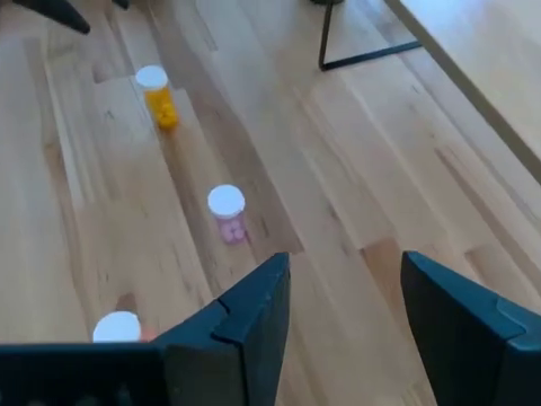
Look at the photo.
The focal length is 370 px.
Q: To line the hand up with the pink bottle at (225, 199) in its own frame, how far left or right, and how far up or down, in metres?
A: 0.081 left / 0.039 down
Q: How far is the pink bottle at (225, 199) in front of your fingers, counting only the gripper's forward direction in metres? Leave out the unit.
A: 0.167
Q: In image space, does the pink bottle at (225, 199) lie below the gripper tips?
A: no
